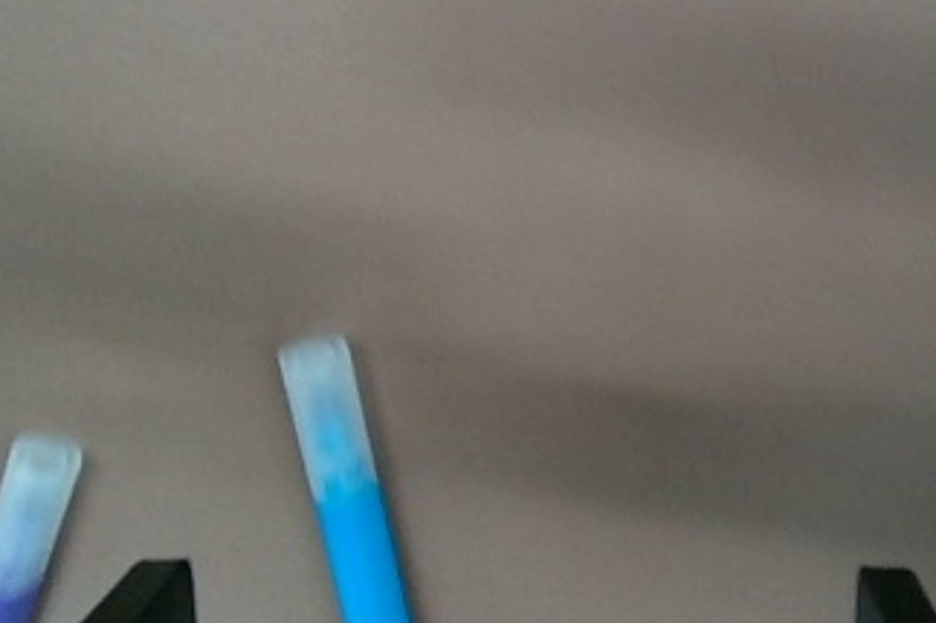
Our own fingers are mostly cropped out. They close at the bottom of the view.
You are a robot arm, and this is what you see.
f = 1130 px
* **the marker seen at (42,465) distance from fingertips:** 0.16 metres
